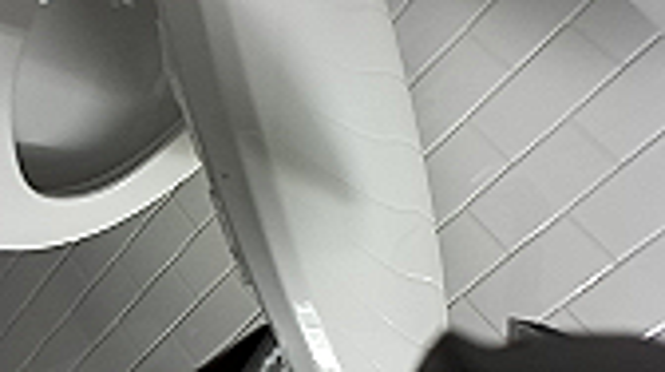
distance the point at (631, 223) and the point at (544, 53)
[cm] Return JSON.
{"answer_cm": 21.4}
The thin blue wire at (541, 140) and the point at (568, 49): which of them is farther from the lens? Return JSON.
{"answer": null}
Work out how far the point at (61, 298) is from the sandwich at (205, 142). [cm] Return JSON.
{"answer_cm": null}
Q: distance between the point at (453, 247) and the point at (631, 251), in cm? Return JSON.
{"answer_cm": 18.9}
